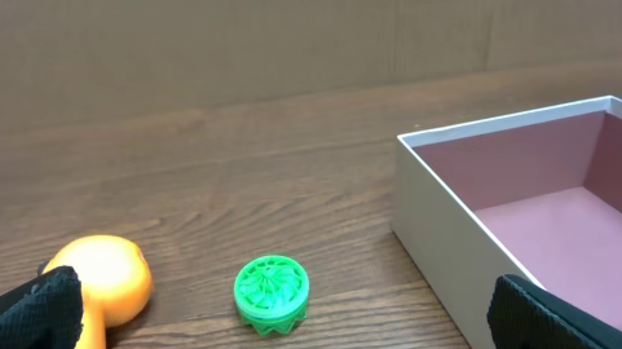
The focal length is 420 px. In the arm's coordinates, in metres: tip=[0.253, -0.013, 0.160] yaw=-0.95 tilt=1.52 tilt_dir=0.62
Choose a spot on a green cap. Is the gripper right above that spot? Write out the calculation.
Green cap: at (270, 281)
Where the gripper would land: below the image
Error right in the image ≈ -0.022 m
Error up in the image ≈ 0.136 m
Image right, in the arm's axes = (cos(yaw), sin(yaw)) = (cos(-0.95), sin(-0.95)) = (0.582, -0.813)
Image up, in the arm's axes = (-sin(yaw), cos(yaw)) = (0.813, 0.582)
Move = error right × image right + error up × image up = -0.022 × (0.582, -0.813) + 0.136 × (0.813, 0.582) = (0.098, 0.097) m
New position = tip + move = (0.253, -0.013) + (0.098, 0.097) = (0.351, 0.084) m
Distance to move = √(0.098² + 0.097²) = 0.138 m
Lined up (within 0.02 m)? 0.138 ≥ 0.02, so no
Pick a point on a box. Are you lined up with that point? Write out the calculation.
Box: at (550, 191)
Where the gripper would land: below the image
Error right in the image ≈ 0.223 m
Error up in the image ≈ 0.236 m
Image right, in the arm's axes = (cos(yaw), sin(yaw)) = (cos(-0.95), sin(-0.95)) = (0.582, -0.813)
Image up, in the arm's axes = (-sin(yaw), cos(yaw)) = (0.813, 0.582)
Move = error right × image right + error up × image up = 0.223 × (0.582, -0.813) + 0.236 × (0.813, 0.582) = (0.322, -0.044) m
New position = tip + move = (0.253, -0.013) + (0.322, -0.044) = (0.575, -0.057) m
Distance to move = √(0.322² + (-0.044)²) = 0.325 m
Lined up (within 0.02 m)? 0.325 ≥ 0.02, so no
